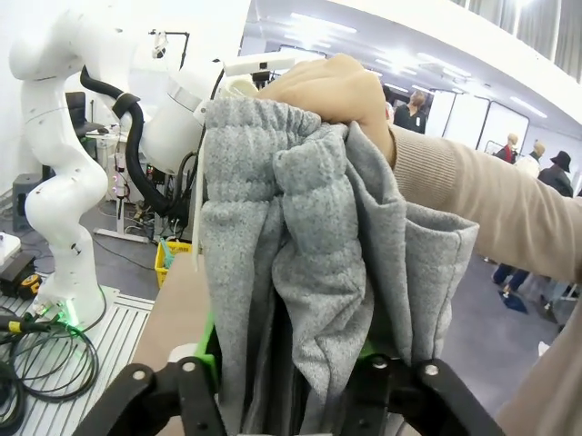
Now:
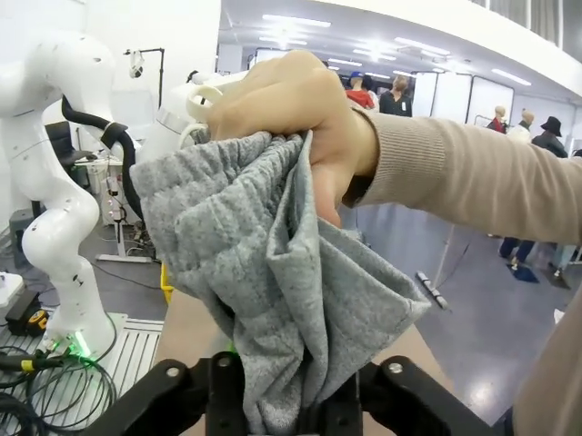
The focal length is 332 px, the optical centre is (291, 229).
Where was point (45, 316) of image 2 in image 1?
[38, 281]
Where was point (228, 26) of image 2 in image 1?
[255, 19]
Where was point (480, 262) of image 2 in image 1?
[473, 286]
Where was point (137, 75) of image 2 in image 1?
[159, 56]
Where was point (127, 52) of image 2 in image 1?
[153, 32]
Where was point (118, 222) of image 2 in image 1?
[121, 199]
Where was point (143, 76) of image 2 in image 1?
[165, 58]
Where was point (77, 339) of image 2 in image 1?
[67, 307]
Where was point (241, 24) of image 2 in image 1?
[268, 18]
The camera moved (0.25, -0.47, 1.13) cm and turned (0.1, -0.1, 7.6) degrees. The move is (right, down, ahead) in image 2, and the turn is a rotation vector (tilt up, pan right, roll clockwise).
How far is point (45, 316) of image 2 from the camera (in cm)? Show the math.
Same point in image 1: (38, 281)
Lens distortion: too large to triangulate
Estimated depth ≈ 72.6 cm
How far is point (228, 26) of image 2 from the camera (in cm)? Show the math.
Same point in image 1: (255, 19)
Lens distortion: too large to triangulate
Estimated depth ≈ 489.2 cm
